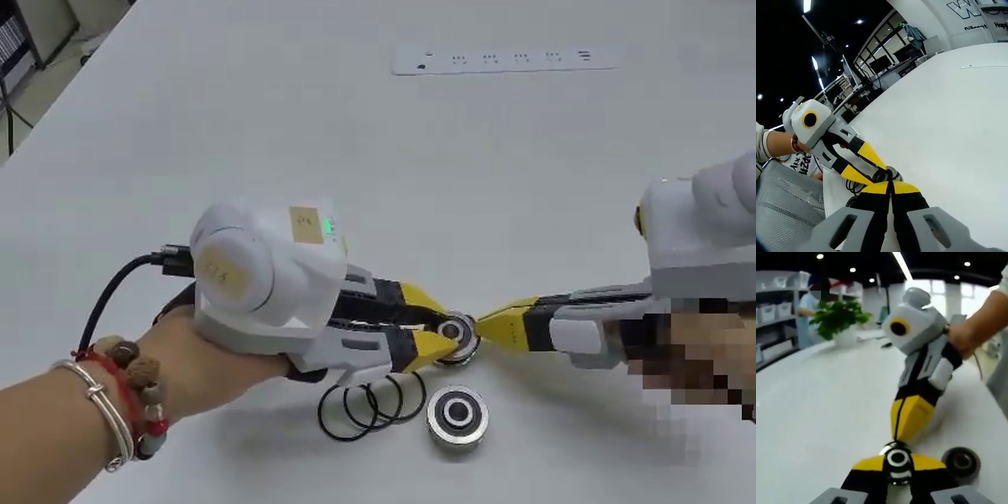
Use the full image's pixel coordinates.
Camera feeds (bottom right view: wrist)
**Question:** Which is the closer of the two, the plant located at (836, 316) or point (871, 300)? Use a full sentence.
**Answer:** Out of the plant located at (836, 316) and point (871, 300), closest to the camera is the plant located at (836, 316).

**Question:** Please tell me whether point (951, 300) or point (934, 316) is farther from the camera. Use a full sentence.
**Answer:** Of point (951, 300) and point (934, 316), the one sitting further away is point (951, 300).

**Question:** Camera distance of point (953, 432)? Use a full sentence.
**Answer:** The camera depth at point (953, 432) is 15.4cm.

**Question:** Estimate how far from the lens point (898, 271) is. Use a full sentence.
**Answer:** The picture puts point (898, 271) at a depth of 392.2cm.

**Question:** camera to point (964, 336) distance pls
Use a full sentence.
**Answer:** Relative to the camera, point (964, 336) sits at a depth of 18.5cm.

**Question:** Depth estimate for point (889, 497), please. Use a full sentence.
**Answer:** From the look of it, point (889, 497) is 9.2cm from the camera.

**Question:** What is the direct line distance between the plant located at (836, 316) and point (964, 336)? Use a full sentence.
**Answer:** The distance from the plant located at (836, 316) to point (964, 336) is 67.1cm.

